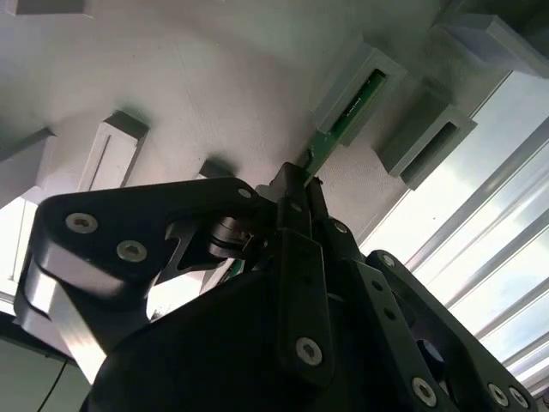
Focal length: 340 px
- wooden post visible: 0
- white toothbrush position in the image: white toothbrush not found
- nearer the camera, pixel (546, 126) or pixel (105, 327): pixel (105, 327)
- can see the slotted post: 1
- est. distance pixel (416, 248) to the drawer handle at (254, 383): not in view
